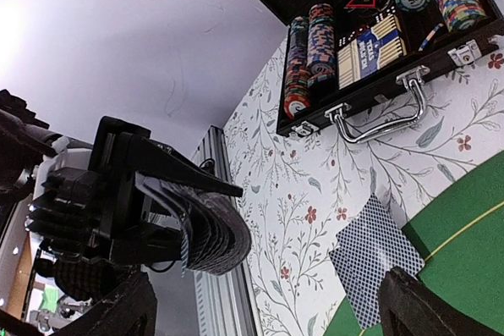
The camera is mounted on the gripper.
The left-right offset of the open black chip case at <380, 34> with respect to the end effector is one hundred twenty-five millimetres right.
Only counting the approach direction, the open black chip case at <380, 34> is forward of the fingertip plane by two hundred thirty-seven millimetres.
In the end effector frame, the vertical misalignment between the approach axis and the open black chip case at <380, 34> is seventy-three millimetres up.
